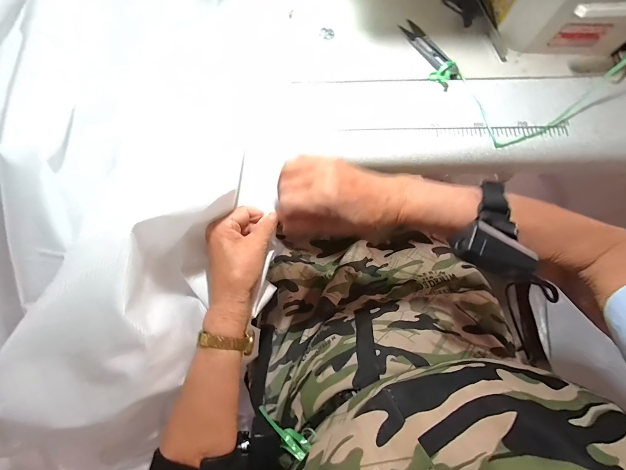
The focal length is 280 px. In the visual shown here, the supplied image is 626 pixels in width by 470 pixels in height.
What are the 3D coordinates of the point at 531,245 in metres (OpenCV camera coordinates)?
(0.202, 0.010, 0.256)

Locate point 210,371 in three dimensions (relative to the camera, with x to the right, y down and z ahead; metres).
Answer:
(-0.092, 0.122, 0.249)

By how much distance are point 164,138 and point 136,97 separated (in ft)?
0.155

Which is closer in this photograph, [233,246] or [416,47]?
[233,246]

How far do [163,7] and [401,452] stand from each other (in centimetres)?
46.8

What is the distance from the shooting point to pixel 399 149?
0.323m

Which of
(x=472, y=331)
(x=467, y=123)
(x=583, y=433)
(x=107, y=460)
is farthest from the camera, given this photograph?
(x=472, y=331)

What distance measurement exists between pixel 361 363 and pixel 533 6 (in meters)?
0.426

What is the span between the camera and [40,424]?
0.203m

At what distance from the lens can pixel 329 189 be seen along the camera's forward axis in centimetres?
24.8

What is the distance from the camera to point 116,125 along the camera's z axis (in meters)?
0.287

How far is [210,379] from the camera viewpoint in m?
0.246

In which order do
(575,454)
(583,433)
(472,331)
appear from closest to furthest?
(575,454), (583,433), (472,331)

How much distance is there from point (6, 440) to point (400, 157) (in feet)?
1.383

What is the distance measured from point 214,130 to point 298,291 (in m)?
0.263

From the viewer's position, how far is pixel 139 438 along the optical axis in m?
0.280

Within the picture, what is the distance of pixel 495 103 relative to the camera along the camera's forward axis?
319mm

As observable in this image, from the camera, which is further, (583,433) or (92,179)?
(92,179)

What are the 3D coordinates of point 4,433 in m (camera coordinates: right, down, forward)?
(-0.220, 0.141, 0.198)

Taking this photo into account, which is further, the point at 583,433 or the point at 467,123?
the point at 467,123

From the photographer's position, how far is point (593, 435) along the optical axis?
0.169 meters

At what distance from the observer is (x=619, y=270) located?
0.229 meters

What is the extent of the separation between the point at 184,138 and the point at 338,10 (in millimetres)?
255
